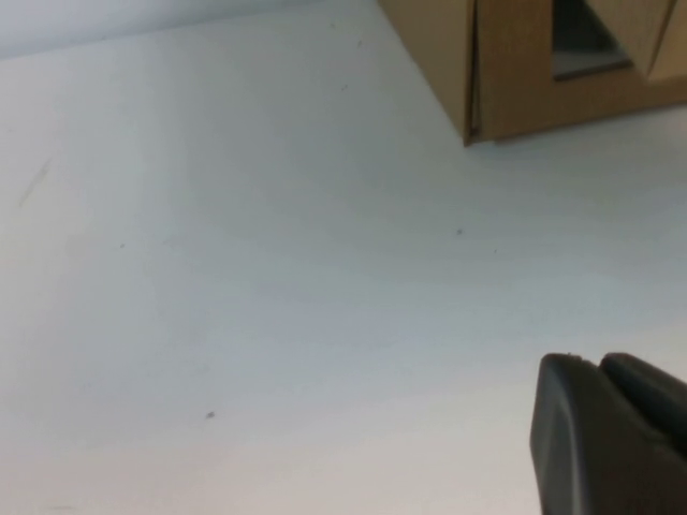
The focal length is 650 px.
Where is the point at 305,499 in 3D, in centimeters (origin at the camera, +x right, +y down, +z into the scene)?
(-1.2, 9.0, 25.2)

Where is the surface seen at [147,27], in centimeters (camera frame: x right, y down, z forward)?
(-19.7, -24.9, 68.3)

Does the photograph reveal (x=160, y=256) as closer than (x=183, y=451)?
No

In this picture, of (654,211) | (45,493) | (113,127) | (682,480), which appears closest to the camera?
(682,480)

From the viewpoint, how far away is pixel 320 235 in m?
0.381

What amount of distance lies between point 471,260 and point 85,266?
220mm

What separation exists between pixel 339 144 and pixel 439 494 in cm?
27.7

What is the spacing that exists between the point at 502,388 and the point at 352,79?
338 mm

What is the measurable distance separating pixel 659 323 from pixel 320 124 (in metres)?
0.279

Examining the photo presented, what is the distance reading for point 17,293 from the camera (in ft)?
1.199

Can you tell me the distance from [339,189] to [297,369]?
0.152m

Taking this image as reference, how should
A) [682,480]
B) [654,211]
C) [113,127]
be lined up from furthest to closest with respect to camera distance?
[113,127] → [654,211] → [682,480]

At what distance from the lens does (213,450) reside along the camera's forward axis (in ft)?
0.895

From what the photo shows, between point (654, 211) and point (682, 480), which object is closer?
point (682, 480)

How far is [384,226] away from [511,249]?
73mm

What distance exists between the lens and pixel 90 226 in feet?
1.345

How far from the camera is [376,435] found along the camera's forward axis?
0.892 feet

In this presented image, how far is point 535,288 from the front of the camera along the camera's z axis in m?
0.331

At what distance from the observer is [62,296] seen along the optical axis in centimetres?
35.9

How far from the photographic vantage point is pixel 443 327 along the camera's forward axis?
0.316 meters

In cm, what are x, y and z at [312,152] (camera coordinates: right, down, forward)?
(-1.7, -8.0, 45.7)

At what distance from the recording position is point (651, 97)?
1.388ft

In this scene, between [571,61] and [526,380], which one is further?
[571,61]
